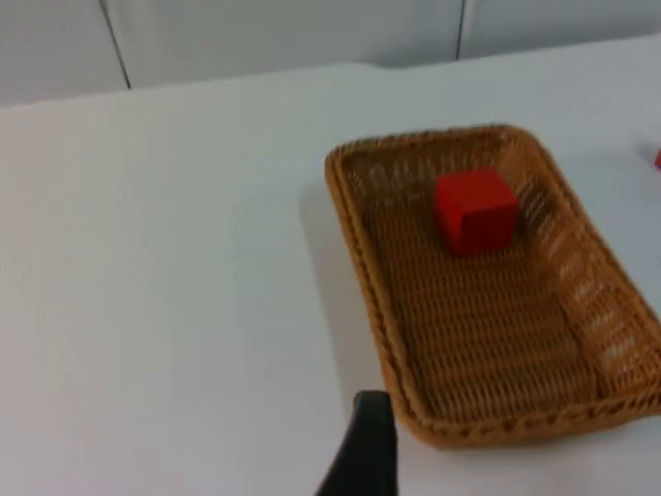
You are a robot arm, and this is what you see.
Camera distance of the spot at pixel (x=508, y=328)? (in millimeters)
Along the camera's viewing axis, the spot at pixel (x=508, y=328) is 475 mm out.
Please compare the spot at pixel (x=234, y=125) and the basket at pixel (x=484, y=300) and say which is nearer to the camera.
Looking at the spot at pixel (x=234, y=125) and the basket at pixel (x=484, y=300), what sits nearer the lens is the basket at pixel (x=484, y=300).
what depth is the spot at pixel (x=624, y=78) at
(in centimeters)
The estimated depth of the spot at pixel (x=624, y=78) from the camera is 73.4 cm.
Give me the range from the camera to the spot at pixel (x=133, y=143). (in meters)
Looking through the camera, the spot at pixel (x=133, y=143) is about 0.670 m away.
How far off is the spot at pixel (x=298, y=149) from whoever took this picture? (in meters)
The spot at pixel (x=298, y=149) lies at roughly 0.656 m from the camera.
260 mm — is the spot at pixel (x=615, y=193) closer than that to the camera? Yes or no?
No
